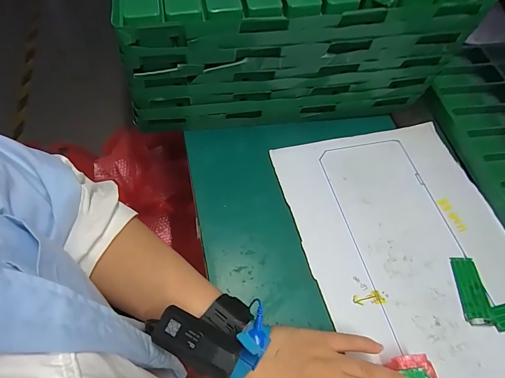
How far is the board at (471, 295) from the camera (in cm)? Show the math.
Edge pixels: (463, 258), (482, 325)
True size ≈ 7.5 cm
Apparent size = sqrt((482 - 463)^2 + (325 - 258)^2) = 70 px
Focal length ≈ 320 px
Depth = focal length * true size / apparent size = 320 * 7.5 / 70 = 34.3 cm
